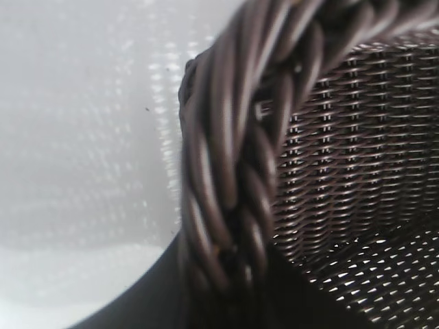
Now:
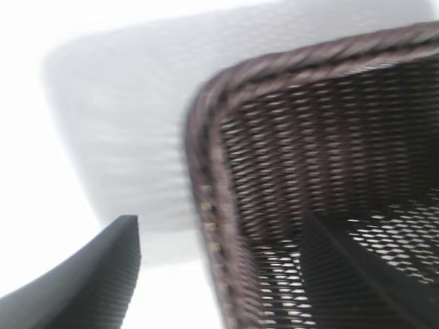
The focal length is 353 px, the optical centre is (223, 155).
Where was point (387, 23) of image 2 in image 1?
out of view
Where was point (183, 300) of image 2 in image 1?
out of view
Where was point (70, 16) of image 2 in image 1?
out of view
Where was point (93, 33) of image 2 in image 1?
out of view
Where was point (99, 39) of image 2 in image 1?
out of view
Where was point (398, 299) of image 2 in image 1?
on the gripper
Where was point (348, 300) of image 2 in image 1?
on the gripper
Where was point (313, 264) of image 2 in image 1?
on the gripper
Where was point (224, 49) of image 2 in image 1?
out of view
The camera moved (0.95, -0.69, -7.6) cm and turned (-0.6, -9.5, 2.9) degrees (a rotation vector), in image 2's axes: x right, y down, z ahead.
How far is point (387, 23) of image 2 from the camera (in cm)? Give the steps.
Match in image 1: out of view, so can't triangulate
Depth: about 29.9 cm
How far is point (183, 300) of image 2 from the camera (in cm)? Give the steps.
Match in image 1: out of view, so can't triangulate
Depth: about 30.4 cm
